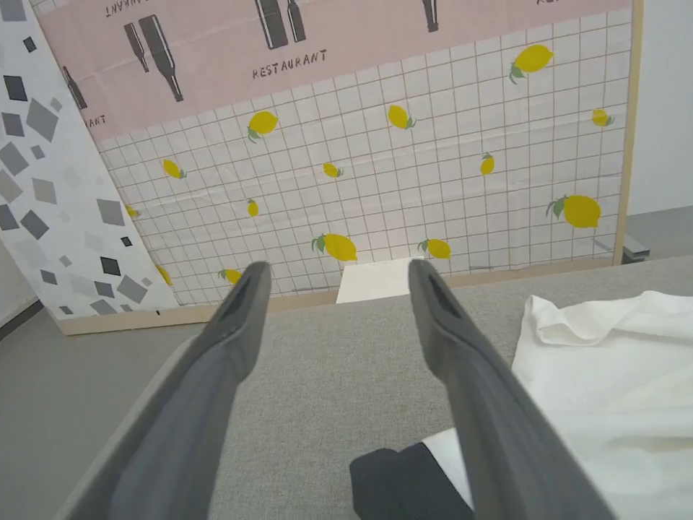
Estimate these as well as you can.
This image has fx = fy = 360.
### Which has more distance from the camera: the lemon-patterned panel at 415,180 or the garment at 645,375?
the lemon-patterned panel

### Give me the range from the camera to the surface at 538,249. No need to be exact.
0.94 m

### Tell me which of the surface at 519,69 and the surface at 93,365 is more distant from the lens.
the surface at 93,365

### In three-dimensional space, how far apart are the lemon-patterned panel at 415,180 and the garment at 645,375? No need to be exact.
0.67 m

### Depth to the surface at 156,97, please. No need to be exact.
0.83 m

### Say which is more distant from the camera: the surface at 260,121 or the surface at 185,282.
the surface at 185,282

